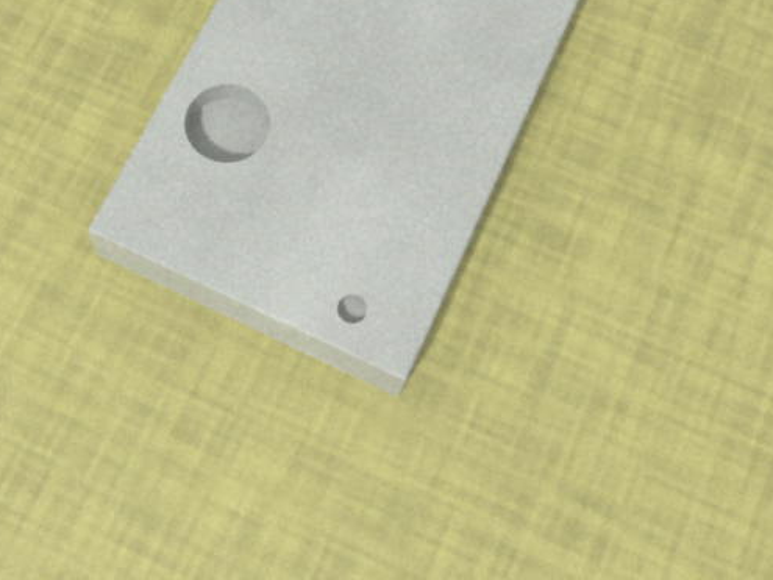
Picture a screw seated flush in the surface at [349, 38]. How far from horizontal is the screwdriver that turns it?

approx. 90 degrees

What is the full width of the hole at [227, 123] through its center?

approx. 17 mm

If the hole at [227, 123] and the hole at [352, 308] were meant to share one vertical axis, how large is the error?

approx. 46 mm

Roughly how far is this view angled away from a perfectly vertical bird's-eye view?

approx. 17 degrees

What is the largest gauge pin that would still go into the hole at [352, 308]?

approx. 6 mm

